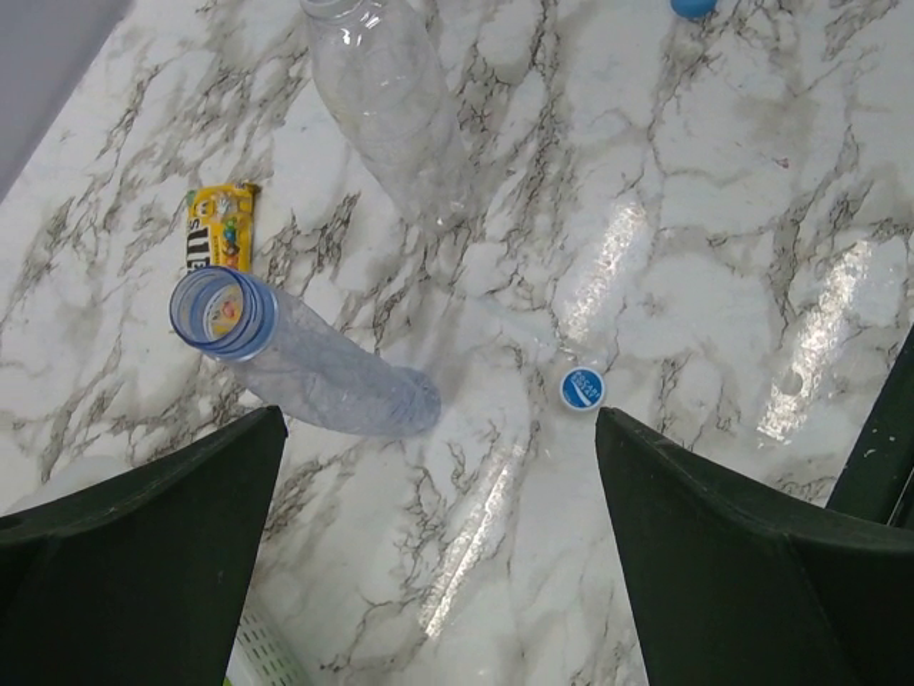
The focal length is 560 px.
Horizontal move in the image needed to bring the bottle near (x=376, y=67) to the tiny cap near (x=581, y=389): right.
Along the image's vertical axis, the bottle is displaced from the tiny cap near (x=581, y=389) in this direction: up.
